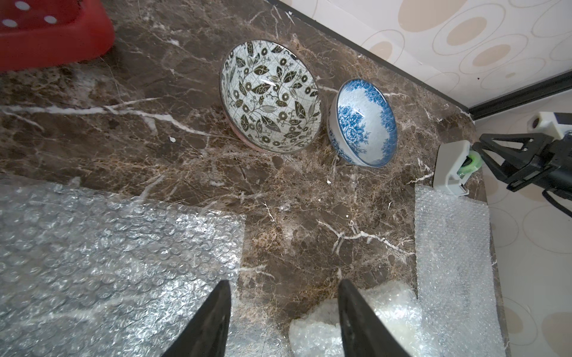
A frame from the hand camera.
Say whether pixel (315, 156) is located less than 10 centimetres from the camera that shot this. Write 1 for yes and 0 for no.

0

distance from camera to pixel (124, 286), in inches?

6.7 inches

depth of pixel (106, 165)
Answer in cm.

18.0 centimetres

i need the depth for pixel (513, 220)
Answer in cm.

53.6 centimetres

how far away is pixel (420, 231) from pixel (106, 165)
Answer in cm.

46.9 centimetres

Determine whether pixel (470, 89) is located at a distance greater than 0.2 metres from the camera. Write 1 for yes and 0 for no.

1

